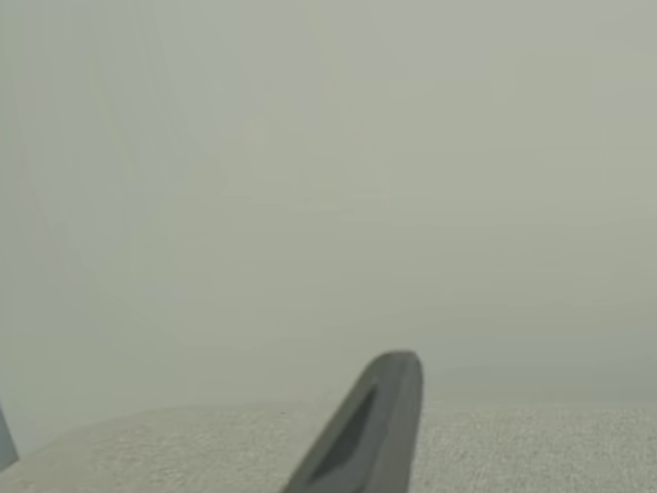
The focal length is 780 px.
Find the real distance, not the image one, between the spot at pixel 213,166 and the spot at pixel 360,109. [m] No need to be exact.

0.15 meters

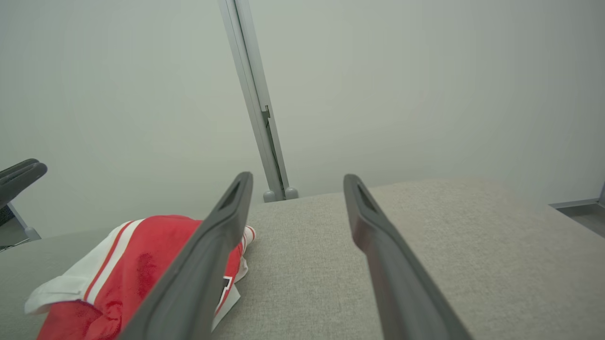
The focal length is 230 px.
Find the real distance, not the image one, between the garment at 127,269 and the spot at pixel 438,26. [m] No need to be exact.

0.71 meters

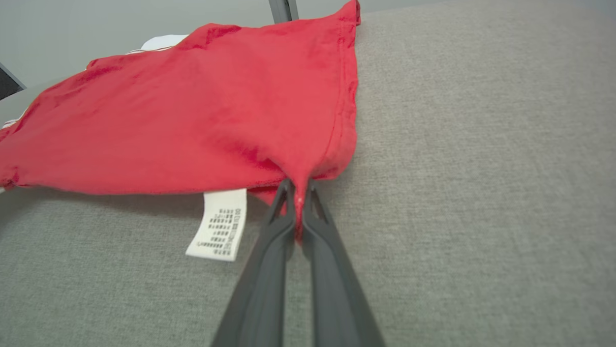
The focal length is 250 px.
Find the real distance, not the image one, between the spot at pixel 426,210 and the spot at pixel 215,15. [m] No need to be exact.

0.69 meters

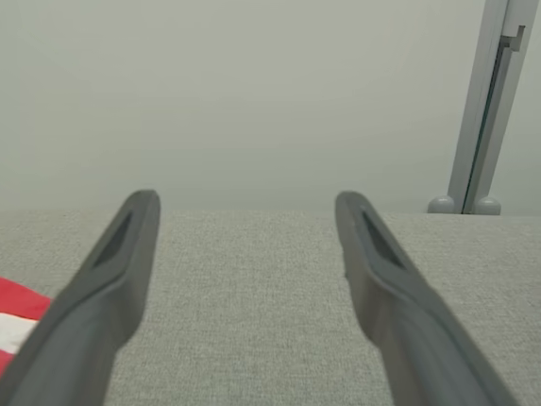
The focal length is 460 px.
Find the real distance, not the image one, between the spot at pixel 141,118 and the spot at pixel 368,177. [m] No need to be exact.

0.36 meters

